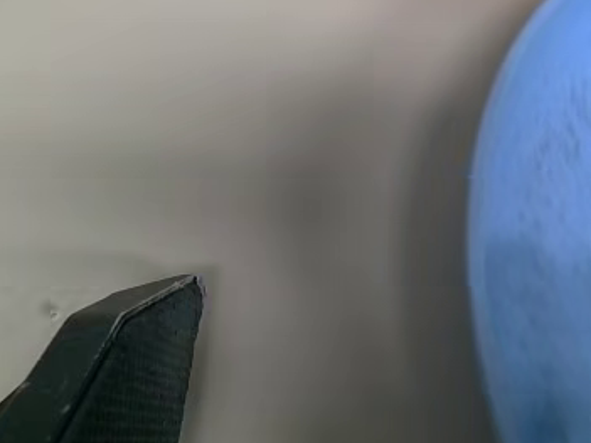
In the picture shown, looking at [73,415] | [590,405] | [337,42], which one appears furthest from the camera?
[337,42]

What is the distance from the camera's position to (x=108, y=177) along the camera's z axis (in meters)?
0.13

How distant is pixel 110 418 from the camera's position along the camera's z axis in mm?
70

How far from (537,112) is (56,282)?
0.09 m

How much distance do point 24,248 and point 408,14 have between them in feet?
0.31

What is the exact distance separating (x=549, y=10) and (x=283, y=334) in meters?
0.08

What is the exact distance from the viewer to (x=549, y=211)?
11.5cm

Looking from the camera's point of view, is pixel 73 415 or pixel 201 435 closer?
pixel 73 415

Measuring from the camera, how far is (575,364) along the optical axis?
10.4 centimetres

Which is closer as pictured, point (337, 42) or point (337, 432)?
point (337, 432)

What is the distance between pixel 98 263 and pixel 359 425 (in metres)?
0.05

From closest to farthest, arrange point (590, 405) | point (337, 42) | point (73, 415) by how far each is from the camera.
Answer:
point (73, 415) → point (590, 405) → point (337, 42)

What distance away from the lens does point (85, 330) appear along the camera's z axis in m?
0.08

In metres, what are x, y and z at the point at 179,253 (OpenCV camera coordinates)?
(-0.020, 0.006, 0.119)

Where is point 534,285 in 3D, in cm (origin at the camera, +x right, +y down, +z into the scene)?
(4.1, 1.1, 10.9)

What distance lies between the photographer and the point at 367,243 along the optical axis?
0.12 metres

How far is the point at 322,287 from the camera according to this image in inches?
4.57

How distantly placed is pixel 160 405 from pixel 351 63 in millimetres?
86

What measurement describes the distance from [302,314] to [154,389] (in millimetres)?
37

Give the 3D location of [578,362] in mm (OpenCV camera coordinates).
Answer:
(47, 23, 104)

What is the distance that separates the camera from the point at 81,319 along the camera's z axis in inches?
3.11

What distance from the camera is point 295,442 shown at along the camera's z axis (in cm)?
10.3
